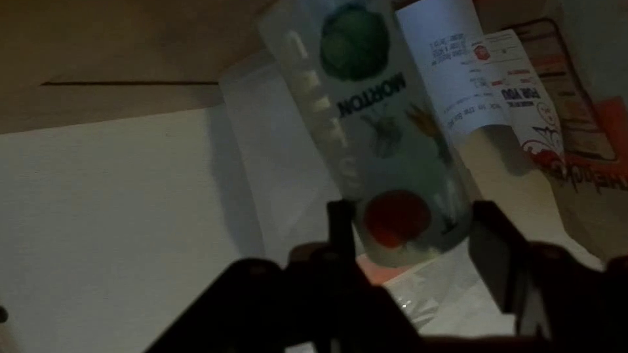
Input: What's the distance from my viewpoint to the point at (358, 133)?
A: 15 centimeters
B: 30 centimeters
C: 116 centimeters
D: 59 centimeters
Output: A
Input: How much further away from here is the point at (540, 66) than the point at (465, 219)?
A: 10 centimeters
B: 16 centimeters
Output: B
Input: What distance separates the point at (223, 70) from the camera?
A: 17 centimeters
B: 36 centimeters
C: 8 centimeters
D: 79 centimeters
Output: B
